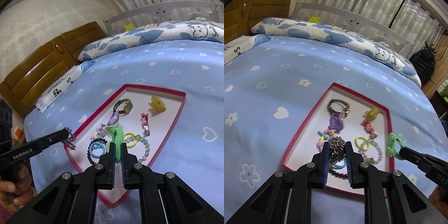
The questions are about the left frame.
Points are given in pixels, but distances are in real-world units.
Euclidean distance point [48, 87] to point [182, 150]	1288 millimetres
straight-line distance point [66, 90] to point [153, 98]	715 millimetres
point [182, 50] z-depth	430 millimetres
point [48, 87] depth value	1042 millimetres
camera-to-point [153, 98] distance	236 millimetres
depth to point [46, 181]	231 millimetres
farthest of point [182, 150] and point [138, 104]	Point [138, 104]
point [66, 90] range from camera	773 millimetres
